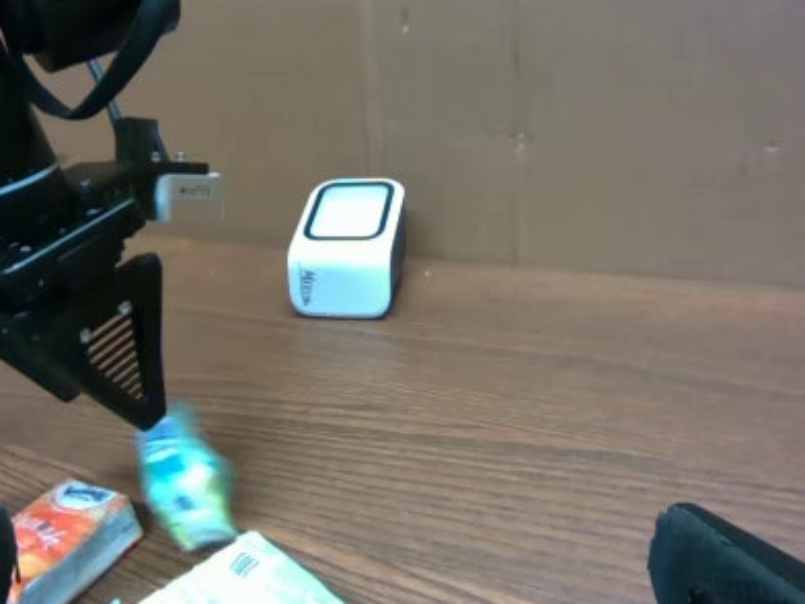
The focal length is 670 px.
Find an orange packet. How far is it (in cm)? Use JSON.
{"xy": [77, 529], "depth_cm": 33.1}
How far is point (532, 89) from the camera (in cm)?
56.7
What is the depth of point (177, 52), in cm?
72.6
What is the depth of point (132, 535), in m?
0.35
